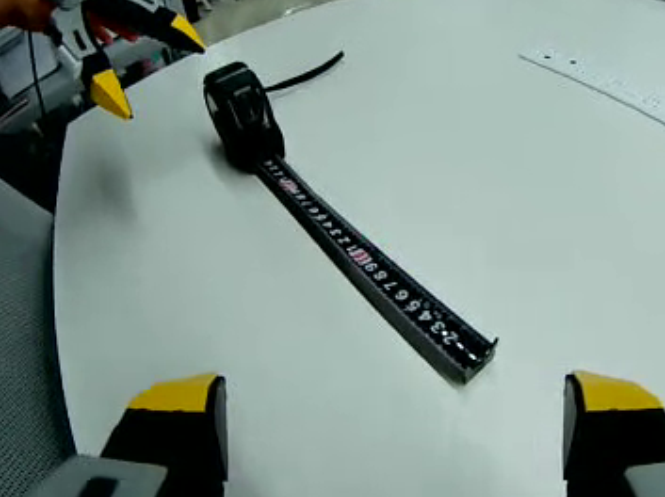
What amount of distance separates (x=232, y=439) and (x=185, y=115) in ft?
1.284

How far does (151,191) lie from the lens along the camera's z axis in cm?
36.6

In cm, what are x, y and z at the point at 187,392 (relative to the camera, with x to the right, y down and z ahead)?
(-3.6, 3.6, 8.9)

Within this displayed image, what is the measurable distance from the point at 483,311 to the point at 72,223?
0.399 meters

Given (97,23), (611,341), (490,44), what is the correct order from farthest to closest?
1. (490,44)
2. (97,23)
3. (611,341)

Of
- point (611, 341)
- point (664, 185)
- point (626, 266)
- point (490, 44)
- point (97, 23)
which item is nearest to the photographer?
point (611, 341)

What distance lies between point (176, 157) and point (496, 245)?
0.327 meters

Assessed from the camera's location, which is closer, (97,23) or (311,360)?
(311,360)

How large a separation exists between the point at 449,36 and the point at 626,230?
1.256ft

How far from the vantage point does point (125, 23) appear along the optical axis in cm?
31.1

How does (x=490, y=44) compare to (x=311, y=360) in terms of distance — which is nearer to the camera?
(x=311, y=360)

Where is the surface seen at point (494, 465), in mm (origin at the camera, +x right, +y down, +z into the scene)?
(73, 110, 164)

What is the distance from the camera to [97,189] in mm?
393

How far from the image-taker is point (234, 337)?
244 mm

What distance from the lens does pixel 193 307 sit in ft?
0.869

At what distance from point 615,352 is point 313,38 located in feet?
1.852

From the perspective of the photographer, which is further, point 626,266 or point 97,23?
point 97,23

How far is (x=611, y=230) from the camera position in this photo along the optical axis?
23.1cm

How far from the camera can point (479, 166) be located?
29.8cm

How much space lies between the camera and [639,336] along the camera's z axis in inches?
7.09

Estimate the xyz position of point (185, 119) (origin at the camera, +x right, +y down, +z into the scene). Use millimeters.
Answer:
(-185, -150, 449)

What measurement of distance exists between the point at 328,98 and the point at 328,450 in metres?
0.348

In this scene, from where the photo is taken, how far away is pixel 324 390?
212 millimetres
